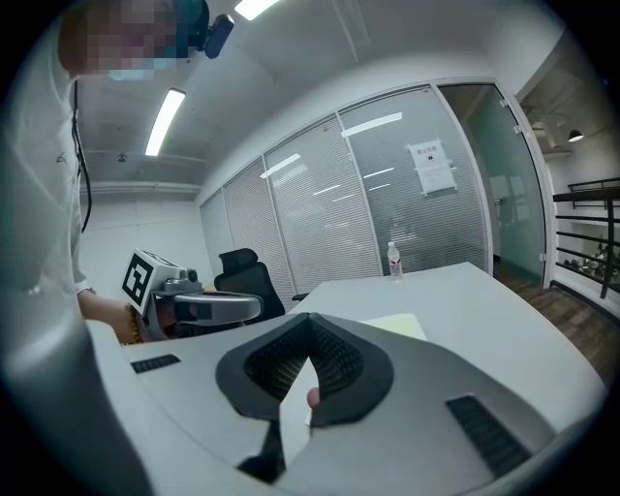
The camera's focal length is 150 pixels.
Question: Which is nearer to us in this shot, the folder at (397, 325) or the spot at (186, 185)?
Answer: The folder at (397, 325) is in front.

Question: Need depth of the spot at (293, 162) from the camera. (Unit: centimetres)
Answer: Looks like 161.4 centimetres.

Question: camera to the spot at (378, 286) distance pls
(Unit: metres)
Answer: The depth is 0.770 metres.

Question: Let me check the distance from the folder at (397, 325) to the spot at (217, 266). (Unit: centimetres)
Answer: That's roughly 318.8 centimetres.

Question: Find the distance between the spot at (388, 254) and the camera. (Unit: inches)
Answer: Around 30.0 inches.

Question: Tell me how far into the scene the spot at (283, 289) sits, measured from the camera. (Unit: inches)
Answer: Looks like 77.3 inches.

